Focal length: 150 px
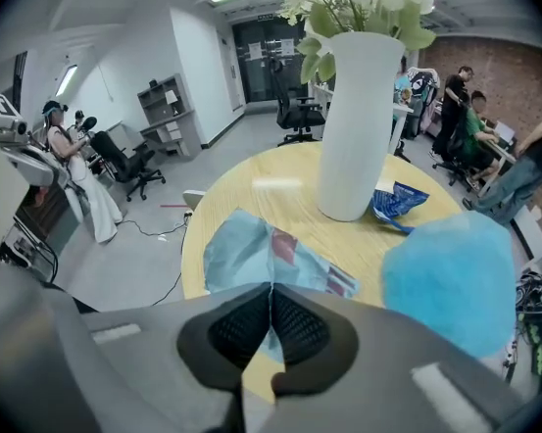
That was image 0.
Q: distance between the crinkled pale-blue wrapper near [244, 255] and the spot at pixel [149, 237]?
~5.1 feet.

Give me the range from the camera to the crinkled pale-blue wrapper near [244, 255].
~0.5 feet.

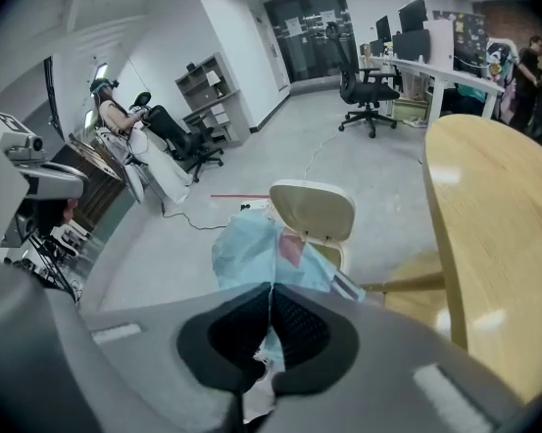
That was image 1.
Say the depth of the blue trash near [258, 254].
~0.5 feet.

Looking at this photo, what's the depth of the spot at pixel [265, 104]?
~7.4 feet.

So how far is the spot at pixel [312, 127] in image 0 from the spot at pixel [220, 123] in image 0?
~6.0 feet.

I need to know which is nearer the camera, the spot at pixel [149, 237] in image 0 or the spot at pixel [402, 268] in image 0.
The spot at pixel [402, 268] in image 0.

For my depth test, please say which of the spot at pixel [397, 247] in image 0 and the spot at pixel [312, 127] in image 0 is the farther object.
The spot at pixel [312, 127] in image 0.

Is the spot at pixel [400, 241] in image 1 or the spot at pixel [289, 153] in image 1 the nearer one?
The spot at pixel [400, 241] in image 1.

